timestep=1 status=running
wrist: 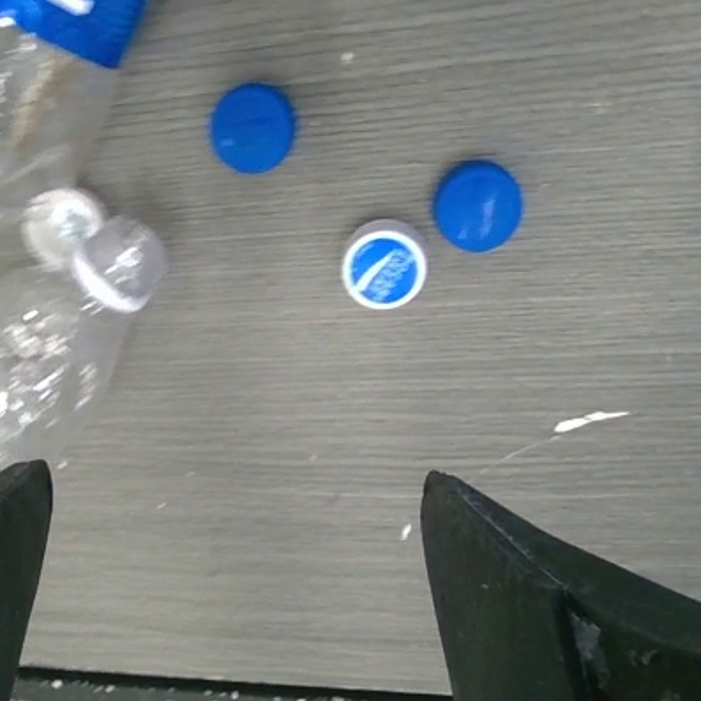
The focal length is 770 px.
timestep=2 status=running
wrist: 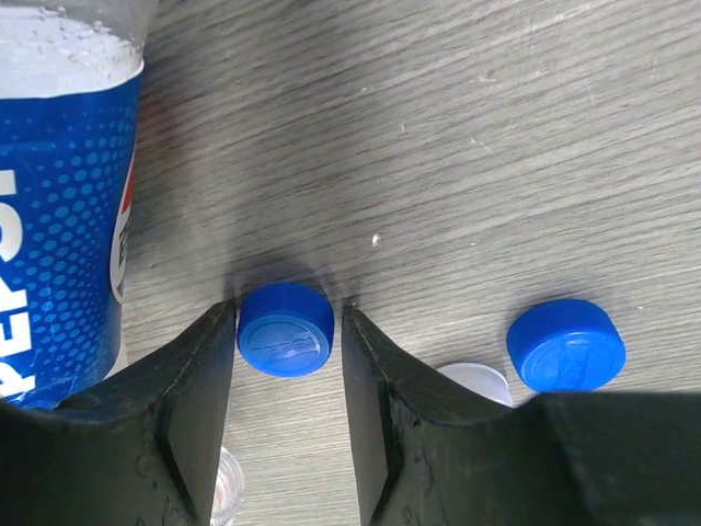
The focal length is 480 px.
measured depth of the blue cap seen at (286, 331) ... 0.140 m
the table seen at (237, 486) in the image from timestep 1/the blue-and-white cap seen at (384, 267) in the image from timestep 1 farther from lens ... the table
